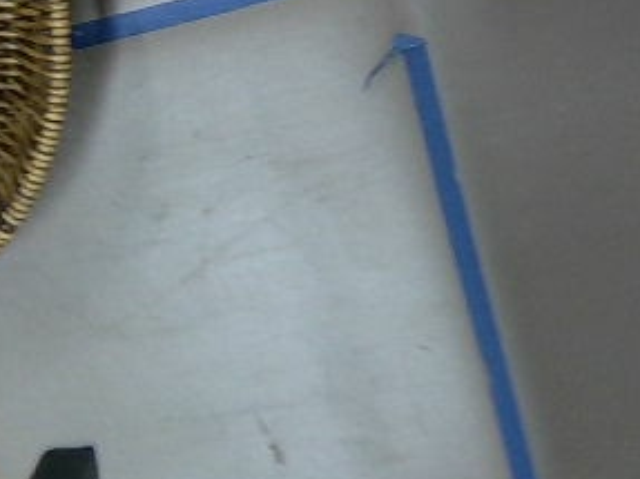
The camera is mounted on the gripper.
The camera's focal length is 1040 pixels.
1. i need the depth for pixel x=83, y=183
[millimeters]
430 mm
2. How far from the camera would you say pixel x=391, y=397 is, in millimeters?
445 mm
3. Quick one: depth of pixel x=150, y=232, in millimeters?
434 mm
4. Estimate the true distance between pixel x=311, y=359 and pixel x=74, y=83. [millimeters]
150 mm
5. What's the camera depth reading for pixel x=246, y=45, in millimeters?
406 mm
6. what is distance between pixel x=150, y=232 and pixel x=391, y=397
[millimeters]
122 mm
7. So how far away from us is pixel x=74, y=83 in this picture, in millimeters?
419 mm
